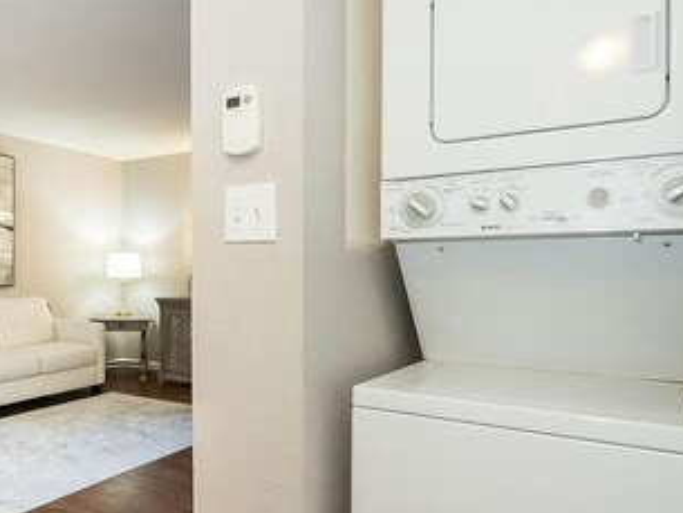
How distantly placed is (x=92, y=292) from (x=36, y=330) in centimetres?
118

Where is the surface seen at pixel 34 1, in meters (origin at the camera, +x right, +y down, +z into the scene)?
(-1.44, -1.21, 2.43)

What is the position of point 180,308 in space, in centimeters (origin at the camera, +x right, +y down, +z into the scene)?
(-154, 49, 509)

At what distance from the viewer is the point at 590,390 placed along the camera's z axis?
123cm

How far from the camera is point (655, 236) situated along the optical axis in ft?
4.22

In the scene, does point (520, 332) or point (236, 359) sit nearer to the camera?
point (236, 359)

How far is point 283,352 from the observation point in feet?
3.52

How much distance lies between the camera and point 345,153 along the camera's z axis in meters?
1.29

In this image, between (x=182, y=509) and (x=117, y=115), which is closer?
(x=182, y=509)

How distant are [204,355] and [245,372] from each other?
101mm

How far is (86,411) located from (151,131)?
2488 millimetres

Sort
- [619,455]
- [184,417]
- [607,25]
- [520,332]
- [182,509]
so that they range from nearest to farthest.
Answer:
[619,455]
[607,25]
[520,332]
[182,509]
[184,417]

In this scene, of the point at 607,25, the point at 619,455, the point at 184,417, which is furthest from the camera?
the point at 184,417

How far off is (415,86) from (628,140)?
1.32 ft

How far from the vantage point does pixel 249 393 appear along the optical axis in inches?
43.3

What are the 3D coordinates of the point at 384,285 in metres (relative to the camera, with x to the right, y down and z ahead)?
(0.09, 0.08, 1.51)

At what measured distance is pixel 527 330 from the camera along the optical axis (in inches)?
56.2

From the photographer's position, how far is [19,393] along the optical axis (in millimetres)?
3803

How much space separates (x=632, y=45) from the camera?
1.16 m

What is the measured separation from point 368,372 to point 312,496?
1.17 feet

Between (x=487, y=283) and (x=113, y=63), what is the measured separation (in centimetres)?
282

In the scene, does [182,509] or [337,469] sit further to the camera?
[182,509]

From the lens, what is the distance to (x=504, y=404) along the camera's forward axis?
1.06 metres
